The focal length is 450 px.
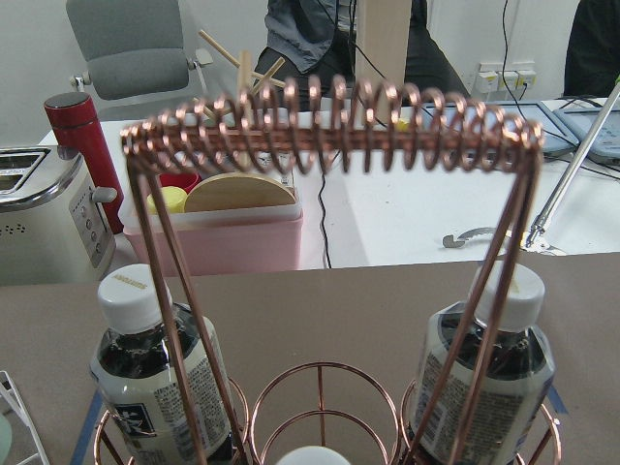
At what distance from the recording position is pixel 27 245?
540 mm

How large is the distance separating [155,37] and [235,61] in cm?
140.8

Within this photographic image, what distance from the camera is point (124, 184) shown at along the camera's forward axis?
0.863m

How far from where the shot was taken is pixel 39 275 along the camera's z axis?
567 millimetres

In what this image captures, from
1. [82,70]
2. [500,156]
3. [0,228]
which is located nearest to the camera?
[500,156]

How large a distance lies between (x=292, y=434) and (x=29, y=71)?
7.923ft

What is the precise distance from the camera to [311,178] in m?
0.880

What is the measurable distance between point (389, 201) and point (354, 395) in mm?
476

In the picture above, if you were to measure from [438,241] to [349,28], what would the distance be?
80.6 cm

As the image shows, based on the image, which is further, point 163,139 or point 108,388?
point 108,388

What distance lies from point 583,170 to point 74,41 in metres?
2.170

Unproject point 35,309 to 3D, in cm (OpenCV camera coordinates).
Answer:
(-29.7, 8.0, 48.6)

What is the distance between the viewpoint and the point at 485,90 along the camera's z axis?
235.6 cm

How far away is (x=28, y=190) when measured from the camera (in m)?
0.523

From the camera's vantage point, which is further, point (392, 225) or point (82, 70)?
point (82, 70)

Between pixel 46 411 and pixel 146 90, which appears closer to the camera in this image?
pixel 46 411

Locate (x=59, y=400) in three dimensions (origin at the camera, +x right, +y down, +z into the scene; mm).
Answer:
(-223, 147, 400)

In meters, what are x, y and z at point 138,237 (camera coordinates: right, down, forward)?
(-0.225, 0.004, 0.589)

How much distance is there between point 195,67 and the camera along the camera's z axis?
78.86 inches

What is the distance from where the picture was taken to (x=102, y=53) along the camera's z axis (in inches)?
74.95

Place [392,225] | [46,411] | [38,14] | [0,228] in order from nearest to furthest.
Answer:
[46,411] → [0,228] → [392,225] → [38,14]

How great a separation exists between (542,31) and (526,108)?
156.7 cm

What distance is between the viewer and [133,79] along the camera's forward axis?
196.2 cm
